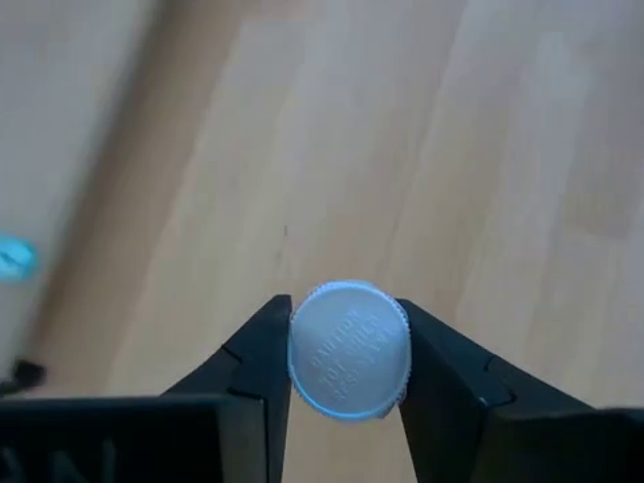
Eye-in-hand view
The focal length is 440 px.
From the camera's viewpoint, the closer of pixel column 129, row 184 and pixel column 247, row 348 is pixel column 247, row 348.
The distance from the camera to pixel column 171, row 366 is 255 millimeters.
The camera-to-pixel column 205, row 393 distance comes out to 60 millimeters.
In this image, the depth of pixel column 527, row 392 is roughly 61 millimeters.
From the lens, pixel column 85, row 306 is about 258 millimeters away.
